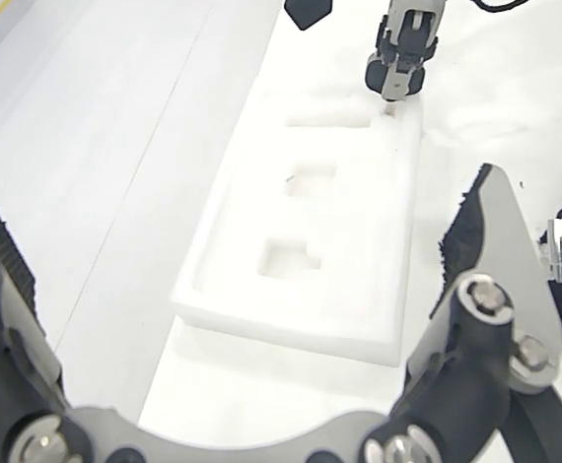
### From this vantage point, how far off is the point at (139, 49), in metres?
Its depth is about 1.959 m.

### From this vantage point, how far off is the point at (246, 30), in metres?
Its depth is about 1.790 m.

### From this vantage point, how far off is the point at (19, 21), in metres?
Its depth is about 2.587 m.

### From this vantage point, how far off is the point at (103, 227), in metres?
Its depth is about 1.449 m.

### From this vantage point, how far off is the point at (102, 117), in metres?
Its depth is about 1.757 m.

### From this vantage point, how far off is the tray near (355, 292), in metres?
Its depth is about 0.407 m.

